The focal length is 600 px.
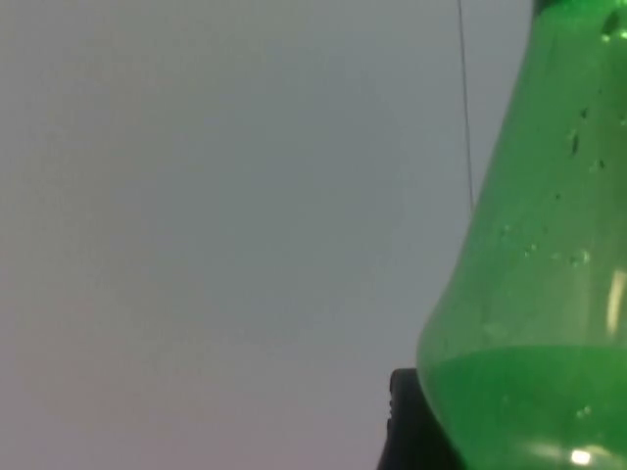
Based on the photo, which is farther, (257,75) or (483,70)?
(483,70)

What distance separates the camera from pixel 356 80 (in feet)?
0.993

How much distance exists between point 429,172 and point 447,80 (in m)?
0.050

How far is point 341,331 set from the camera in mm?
320

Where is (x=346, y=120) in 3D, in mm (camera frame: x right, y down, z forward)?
(15, -63, 303)

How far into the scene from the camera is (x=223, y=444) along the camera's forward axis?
0.285 metres

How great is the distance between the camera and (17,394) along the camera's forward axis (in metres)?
0.243

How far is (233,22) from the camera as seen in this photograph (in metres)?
0.271

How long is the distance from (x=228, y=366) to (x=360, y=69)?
0.524 feet

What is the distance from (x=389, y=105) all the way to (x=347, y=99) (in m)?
0.026

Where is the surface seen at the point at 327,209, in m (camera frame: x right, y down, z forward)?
(0.005, -0.019, 0.303)

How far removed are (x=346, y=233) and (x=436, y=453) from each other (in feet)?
0.756

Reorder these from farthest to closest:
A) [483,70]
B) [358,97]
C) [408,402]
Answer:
1. [483,70]
2. [358,97]
3. [408,402]

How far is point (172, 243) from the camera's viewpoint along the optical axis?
0.265 metres

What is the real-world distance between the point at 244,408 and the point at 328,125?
5.65 inches

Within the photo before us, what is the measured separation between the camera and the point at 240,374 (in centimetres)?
28.4

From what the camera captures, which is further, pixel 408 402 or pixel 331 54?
pixel 331 54

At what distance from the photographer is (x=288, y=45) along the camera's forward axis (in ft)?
0.930

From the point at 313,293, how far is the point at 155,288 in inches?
3.17

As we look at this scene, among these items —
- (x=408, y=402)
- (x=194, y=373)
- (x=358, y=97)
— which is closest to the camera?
(x=408, y=402)

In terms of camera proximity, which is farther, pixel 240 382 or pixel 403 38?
pixel 403 38

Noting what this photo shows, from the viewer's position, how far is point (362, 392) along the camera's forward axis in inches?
13.19

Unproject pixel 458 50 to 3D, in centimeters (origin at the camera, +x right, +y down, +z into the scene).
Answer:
(7.6, -10.6, 32.7)
